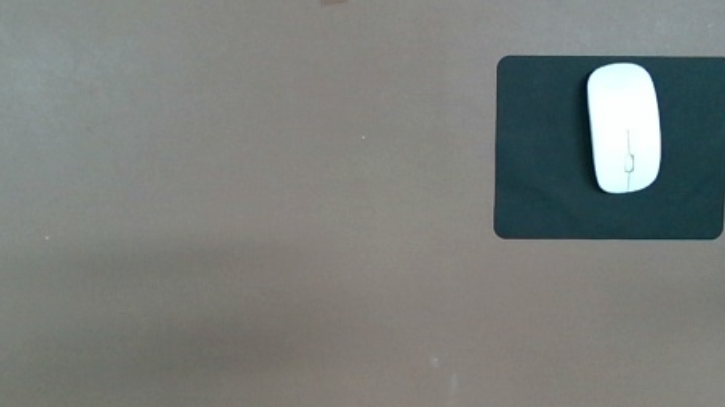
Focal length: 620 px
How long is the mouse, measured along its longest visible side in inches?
4.5 in
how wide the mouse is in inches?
2.3 in
